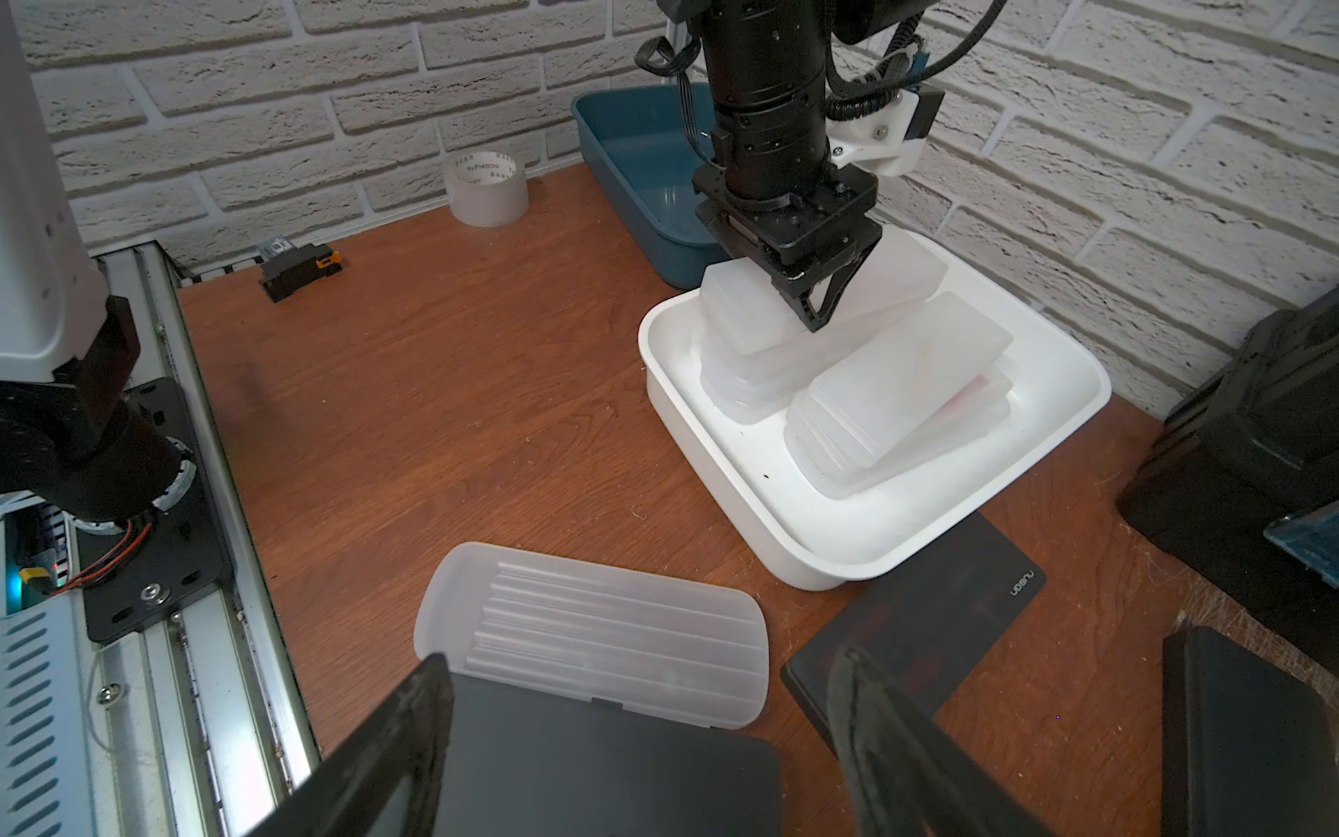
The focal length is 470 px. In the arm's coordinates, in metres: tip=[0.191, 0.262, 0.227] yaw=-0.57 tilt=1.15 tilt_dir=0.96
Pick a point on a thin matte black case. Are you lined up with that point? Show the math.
Thin matte black case: at (608, 767)
Spot straight below the gripper: (612, 764)
Gap right in the picture ~ -0.002 m
Gap up in the picture ~ -0.001 m
Picture right, in the arm's axes = (cos(yaw), sin(yaw)) = (cos(-0.57), sin(-0.57)) = (0.842, -0.540)
Picture up, in the arm's axes = (-sin(yaw), cos(yaw)) = (0.540, 0.842)
Move = gap right * picture right + gap up * picture up = -0.002 * (0.842, -0.540) + (-0.001) * (0.540, 0.842) = (-0.002, 0.000) m
New position = tip + move = (0.191, 0.262) + (-0.002, 0.000) = (0.189, 0.262) m
Distance to move = sqrt((-0.002)**2 + 0.000**2) = 0.002 m
Lined up (within 0.02 m)? 0.002 < 0.02, so yes
